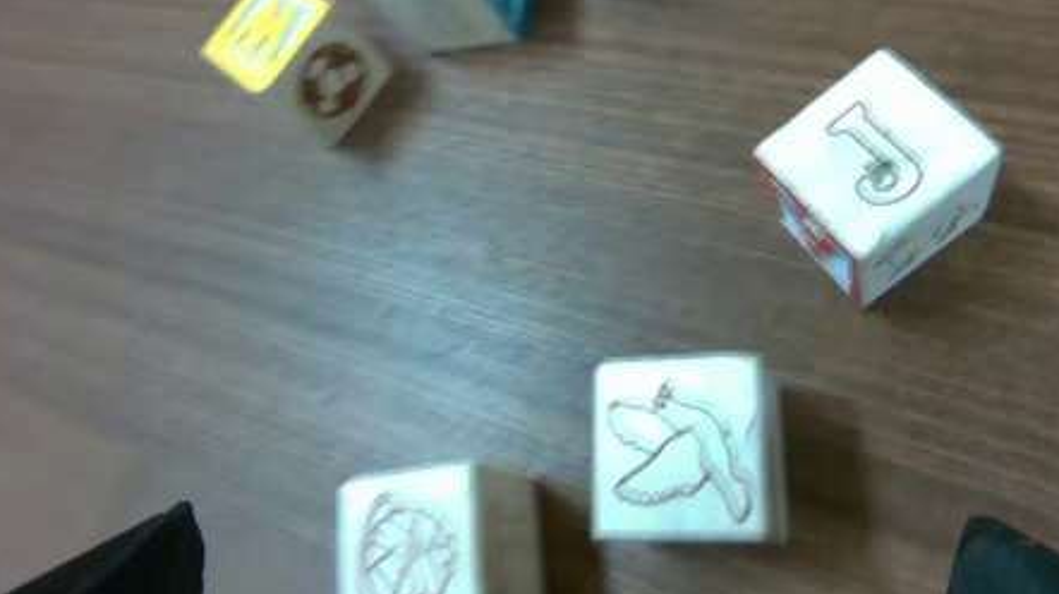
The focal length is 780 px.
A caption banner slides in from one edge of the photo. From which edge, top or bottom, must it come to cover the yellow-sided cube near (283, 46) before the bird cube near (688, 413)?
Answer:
Top.
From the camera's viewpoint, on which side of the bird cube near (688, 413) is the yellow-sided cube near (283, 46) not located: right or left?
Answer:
Right.
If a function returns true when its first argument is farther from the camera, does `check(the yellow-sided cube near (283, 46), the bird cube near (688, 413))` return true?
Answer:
Yes.
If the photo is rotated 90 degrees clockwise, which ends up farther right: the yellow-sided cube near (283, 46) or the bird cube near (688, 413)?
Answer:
The yellow-sided cube.
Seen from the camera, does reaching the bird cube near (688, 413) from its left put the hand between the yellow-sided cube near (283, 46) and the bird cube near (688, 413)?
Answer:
Yes.
